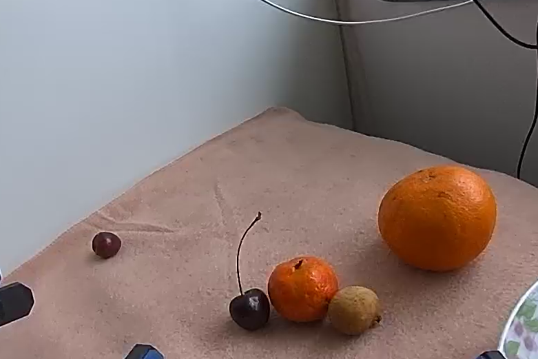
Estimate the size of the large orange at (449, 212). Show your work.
Physical size ≈ 7.0 cm
Edges: (390, 248), (489, 188)
Apparent size = √((489 − 390)² + (248 − 188)²) = 116 px
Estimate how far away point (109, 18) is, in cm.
30.3
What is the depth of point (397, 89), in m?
0.51
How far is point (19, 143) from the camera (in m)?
0.29
